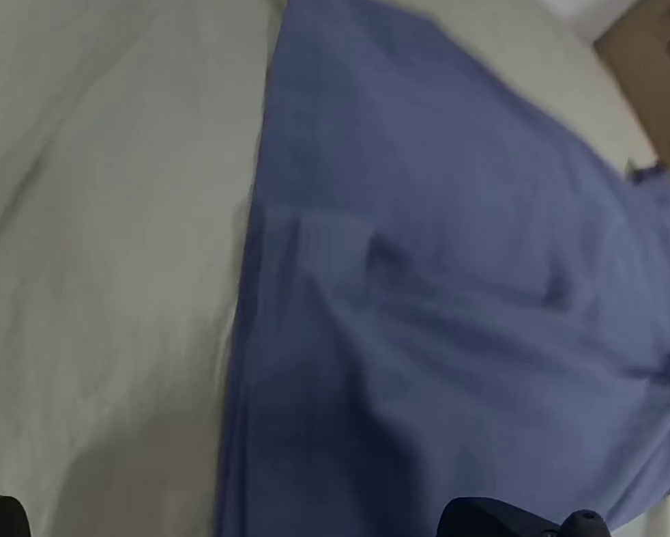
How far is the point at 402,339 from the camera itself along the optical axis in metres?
0.152

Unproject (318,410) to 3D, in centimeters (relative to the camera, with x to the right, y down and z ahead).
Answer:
(-0.5, 4.8, 12.8)

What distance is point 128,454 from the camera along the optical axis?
95mm

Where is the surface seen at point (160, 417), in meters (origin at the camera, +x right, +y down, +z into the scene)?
(-0.052, 0.046, 0.103)

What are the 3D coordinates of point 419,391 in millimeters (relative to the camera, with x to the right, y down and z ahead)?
(34, 46, 146)

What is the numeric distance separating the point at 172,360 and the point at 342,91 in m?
0.162

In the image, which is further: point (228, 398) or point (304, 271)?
point (304, 271)

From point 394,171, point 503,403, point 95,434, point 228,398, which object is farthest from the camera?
point 394,171

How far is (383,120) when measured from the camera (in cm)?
20.4

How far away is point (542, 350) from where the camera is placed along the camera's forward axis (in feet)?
0.599

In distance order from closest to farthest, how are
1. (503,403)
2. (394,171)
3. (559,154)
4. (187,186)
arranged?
(187,186) → (503,403) → (394,171) → (559,154)

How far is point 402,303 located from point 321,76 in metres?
0.129

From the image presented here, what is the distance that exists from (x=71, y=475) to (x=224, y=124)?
0.148m

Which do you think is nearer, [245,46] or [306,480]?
[306,480]

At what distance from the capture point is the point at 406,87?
230 mm

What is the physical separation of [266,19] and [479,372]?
0.731 feet

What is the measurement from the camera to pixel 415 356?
5.99 inches

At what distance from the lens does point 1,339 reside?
0.290 ft

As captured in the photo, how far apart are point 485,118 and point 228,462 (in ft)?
0.886

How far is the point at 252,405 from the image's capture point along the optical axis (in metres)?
0.119

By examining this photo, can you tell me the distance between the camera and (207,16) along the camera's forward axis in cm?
18.7

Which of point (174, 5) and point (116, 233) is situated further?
point (174, 5)

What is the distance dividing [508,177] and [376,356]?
16.7 centimetres
